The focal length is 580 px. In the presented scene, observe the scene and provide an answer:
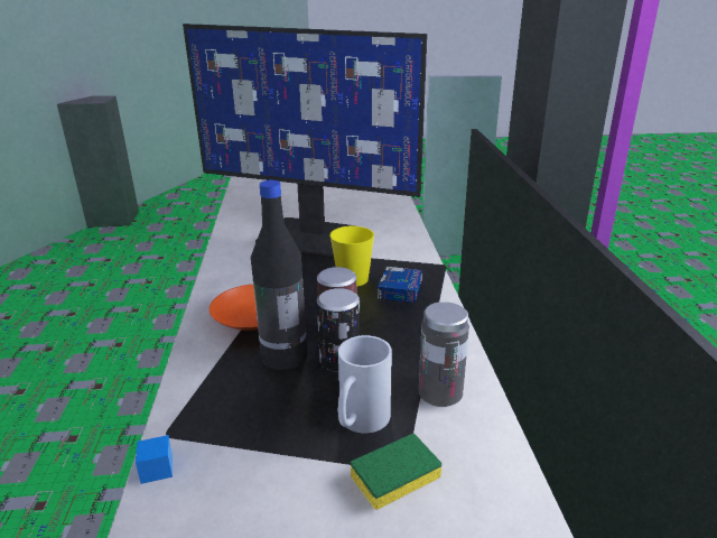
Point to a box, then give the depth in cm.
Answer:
(400,284), 112.9 cm

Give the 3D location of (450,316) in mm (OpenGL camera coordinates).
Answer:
(129, -66, -798)

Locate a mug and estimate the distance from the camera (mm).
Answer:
(364,383), 767 mm

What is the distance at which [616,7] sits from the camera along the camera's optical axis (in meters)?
1.615

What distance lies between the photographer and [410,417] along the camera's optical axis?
83.3 cm

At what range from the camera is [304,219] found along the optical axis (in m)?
1.386

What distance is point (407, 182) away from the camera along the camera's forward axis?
124.8 cm

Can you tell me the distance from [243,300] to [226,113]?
463 mm

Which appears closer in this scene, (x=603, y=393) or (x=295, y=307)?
(x=295, y=307)

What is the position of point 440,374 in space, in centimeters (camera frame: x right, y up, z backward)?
(11.7, -15.1, -81.7)

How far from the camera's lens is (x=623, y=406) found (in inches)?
40.24

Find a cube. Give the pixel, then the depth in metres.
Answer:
(154, 458), 0.725 metres

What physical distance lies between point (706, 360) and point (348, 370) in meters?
0.503

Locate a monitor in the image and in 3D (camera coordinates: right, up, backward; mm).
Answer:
(310, 112), at (-102, 337, -1250)

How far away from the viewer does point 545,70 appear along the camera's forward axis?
172.8cm

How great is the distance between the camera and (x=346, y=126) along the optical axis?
4.057 feet

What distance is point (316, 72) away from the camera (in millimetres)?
1206

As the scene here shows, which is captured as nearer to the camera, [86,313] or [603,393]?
[603,393]

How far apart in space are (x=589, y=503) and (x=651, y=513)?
0.241 m

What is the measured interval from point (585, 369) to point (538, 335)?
25.3 cm

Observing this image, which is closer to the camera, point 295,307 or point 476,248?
point 295,307
